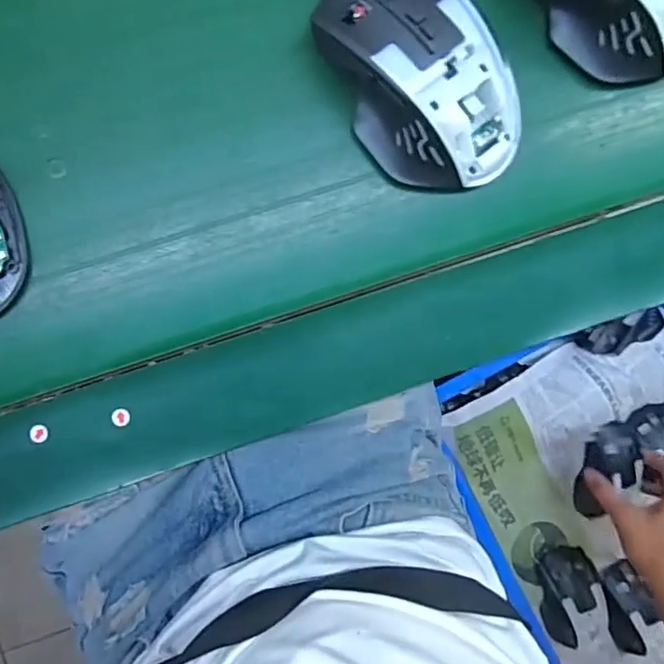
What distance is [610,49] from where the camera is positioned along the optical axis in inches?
11.23

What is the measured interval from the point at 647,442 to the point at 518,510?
0.170m

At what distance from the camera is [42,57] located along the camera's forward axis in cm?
49.2

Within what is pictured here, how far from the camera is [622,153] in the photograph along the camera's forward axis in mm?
304

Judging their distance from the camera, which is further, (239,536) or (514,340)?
(239,536)

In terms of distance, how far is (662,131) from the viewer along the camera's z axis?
1.010 feet

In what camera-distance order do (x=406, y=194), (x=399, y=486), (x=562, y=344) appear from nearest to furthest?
1. (x=406, y=194)
2. (x=399, y=486)
3. (x=562, y=344)

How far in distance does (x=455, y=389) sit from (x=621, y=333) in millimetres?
227

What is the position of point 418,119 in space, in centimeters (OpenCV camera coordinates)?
(3.6, -9.5, 24.8)

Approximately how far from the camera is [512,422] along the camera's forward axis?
0.685m

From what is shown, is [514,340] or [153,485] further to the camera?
[153,485]

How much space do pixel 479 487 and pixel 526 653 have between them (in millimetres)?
294

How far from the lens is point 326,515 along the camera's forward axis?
416 mm

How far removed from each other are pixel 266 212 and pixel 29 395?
0.466ft

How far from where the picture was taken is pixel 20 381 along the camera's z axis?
9.54 inches

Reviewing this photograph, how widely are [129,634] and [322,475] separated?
178 millimetres

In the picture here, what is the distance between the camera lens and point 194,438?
261mm

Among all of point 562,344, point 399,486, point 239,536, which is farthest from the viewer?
point 562,344

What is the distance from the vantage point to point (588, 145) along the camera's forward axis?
30.1cm

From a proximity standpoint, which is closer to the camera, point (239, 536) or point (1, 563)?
point (239, 536)

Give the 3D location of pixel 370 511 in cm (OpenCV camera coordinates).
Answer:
(2.5, 13.3, 43.0)

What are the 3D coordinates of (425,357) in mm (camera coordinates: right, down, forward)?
(44, 12, 290)

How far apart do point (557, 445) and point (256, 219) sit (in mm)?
561
